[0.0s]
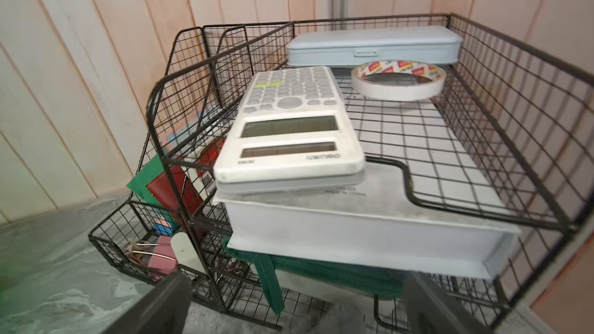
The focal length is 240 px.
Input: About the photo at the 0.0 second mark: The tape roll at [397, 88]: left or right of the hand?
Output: right
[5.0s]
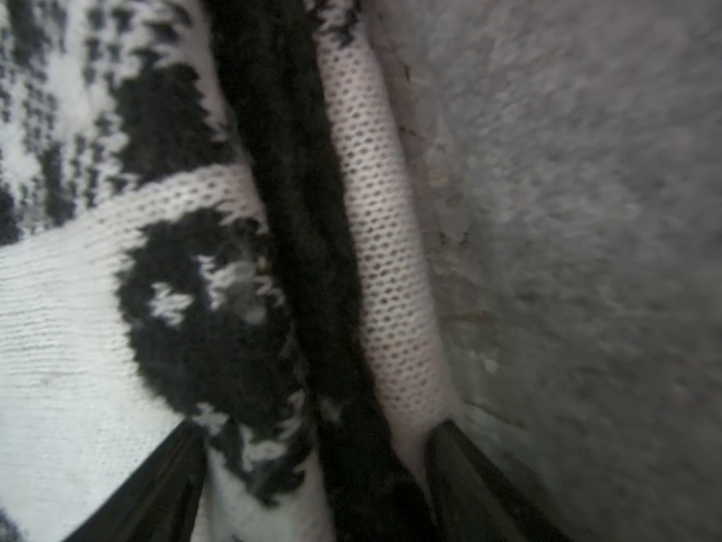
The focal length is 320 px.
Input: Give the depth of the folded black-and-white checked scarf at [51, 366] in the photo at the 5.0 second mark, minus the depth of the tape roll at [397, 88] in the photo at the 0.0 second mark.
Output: -0.081 metres
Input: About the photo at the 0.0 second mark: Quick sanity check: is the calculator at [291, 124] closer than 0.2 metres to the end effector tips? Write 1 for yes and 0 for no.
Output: 1
